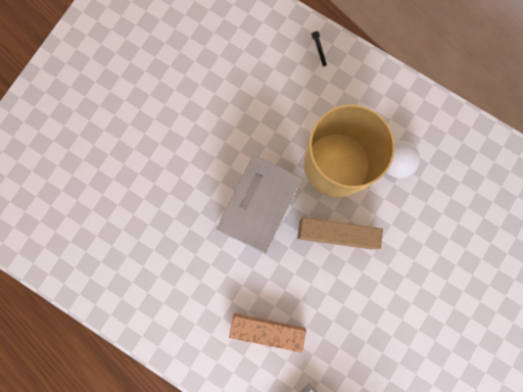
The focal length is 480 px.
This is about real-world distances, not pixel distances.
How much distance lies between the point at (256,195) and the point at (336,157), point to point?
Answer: roughly 11 cm
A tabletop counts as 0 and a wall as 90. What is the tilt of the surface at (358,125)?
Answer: roughly 88 degrees
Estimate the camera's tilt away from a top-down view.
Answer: roughly 8 degrees
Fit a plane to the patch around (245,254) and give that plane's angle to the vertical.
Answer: roughly 90 degrees
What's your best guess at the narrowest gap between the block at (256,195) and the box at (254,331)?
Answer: roughly 7 cm
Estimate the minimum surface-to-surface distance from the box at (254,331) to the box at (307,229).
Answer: roughly 9 cm
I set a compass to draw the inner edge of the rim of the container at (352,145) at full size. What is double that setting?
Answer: roughly 7 cm
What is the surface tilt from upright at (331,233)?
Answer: roughly 90 degrees
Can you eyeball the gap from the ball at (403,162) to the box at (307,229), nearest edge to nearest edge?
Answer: roughly 6 cm
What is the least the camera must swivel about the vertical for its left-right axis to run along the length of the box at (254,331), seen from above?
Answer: roughly 11 degrees
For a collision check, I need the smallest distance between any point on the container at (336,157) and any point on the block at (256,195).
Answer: roughly 1 cm
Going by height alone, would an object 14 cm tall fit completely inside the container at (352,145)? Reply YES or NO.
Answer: NO
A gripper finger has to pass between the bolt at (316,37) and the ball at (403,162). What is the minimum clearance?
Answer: roughly 11 cm
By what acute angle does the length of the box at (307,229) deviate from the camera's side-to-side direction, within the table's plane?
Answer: roughly 8 degrees
